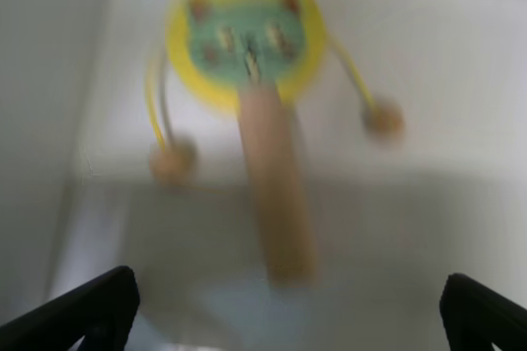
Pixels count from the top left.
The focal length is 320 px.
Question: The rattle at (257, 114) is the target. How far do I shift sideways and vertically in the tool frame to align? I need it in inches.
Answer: 0.5 inches to the left; 1.6 inches up

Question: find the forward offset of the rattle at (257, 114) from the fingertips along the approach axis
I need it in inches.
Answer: 1.4 inches

